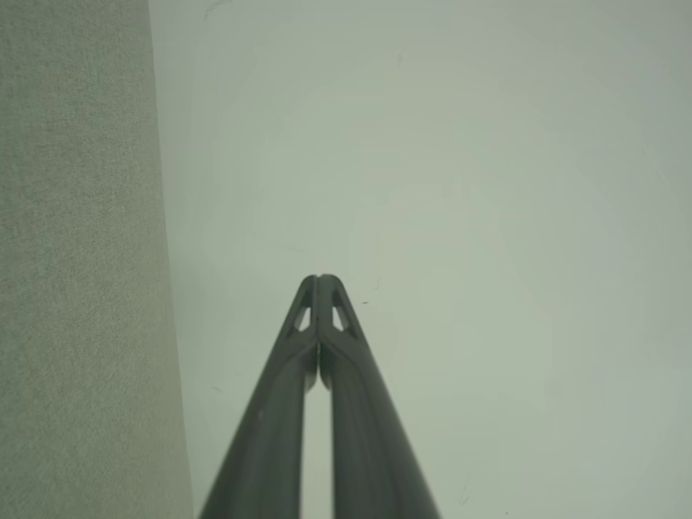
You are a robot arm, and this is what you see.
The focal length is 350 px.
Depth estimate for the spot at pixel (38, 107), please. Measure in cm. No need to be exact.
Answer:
14 cm
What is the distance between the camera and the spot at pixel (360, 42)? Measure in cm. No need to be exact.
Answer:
42 cm
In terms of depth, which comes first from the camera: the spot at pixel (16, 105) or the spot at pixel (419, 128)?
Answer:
the spot at pixel (16, 105)
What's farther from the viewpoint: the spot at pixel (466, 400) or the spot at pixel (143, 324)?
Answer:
the spot at pixel (466, 400)
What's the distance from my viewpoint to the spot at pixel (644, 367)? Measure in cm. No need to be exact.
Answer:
58 cm
